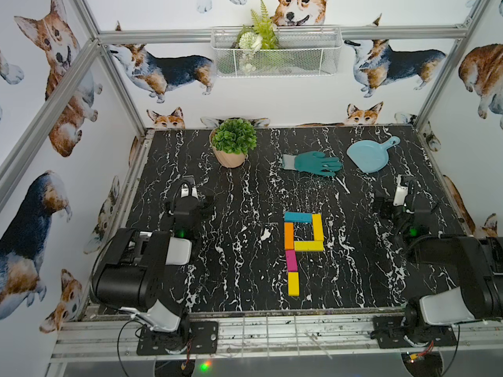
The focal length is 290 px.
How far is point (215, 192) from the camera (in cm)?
103.9
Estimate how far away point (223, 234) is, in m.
0.941
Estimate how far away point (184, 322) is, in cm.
67.0
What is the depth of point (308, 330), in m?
0.765
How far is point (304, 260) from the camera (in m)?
0.883
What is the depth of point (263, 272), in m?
0.862
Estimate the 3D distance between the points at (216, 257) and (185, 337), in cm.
24.2
